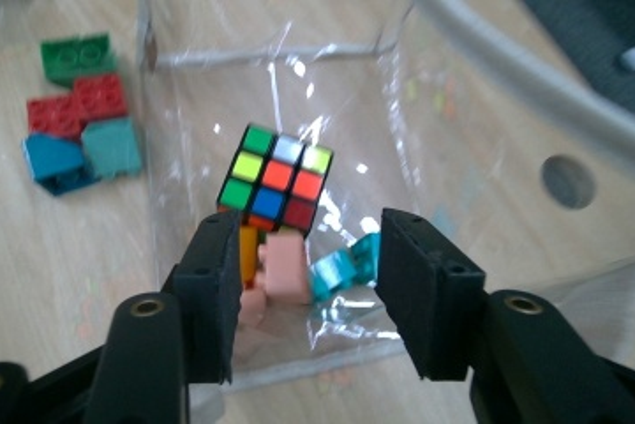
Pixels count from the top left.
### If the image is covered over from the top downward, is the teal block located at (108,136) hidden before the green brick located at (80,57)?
no

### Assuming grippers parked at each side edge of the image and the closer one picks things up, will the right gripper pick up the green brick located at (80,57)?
no

